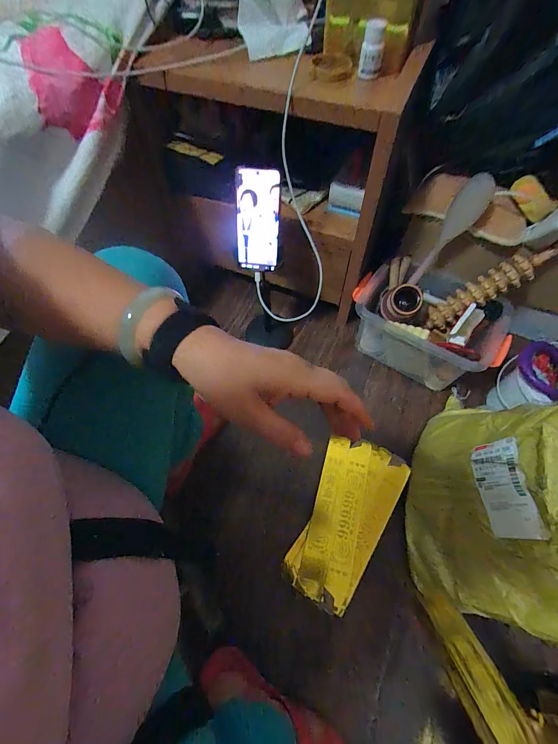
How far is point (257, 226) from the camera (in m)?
0.536
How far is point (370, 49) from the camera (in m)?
0.421
